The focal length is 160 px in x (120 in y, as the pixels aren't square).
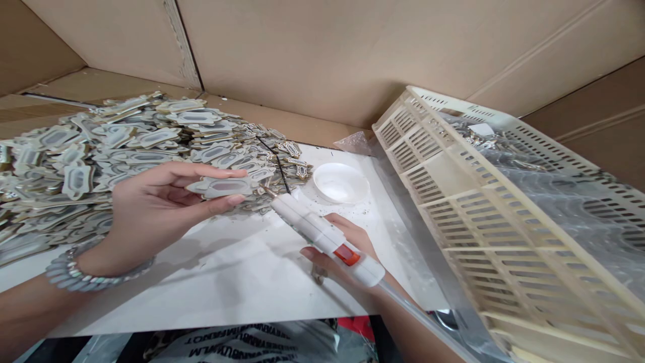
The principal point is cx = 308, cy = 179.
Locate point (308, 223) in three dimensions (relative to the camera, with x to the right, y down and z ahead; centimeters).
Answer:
(0.0, 4.5, 12.3)

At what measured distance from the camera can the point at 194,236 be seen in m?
0.220

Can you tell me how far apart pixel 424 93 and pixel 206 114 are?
472 mm

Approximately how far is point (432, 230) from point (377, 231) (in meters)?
0.089

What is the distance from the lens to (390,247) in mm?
286

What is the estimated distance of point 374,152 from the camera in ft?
1.499

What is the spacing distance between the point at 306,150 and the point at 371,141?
0.214 m

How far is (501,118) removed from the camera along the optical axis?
441 mm

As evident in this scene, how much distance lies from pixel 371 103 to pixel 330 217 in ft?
1.528

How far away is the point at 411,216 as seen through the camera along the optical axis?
13.78 inches

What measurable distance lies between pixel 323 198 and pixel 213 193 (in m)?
0.221

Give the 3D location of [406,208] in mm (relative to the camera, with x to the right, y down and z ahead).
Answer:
(227, 86, 363)

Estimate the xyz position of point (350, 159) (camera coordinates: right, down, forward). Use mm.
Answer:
(114, -73, 421)

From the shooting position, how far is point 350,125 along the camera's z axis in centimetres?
53.7

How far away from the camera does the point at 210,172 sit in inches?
4.85

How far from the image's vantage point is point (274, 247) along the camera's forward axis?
23.7 centimetres

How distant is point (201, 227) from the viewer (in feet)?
0.751

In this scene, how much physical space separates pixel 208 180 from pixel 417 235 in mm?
387
